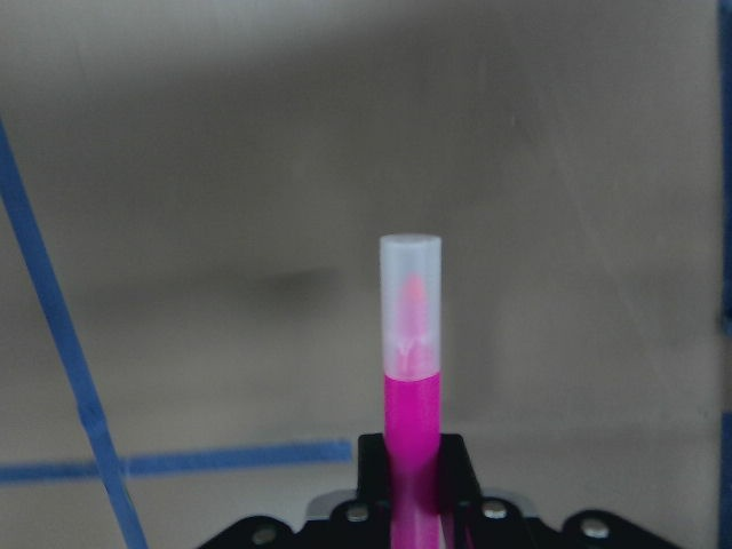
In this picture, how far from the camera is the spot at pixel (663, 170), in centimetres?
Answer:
Roughly 17 centimetres from the viewpoint.
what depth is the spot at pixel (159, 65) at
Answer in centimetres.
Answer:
It's 17 centimetres away.
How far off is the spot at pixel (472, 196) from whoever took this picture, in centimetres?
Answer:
It's roughly 17 centimetres from the lens.
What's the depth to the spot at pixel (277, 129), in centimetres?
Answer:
18 centimetres, roughly.
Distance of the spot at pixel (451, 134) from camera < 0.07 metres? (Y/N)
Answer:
N
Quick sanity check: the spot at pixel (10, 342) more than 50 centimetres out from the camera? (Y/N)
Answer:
N
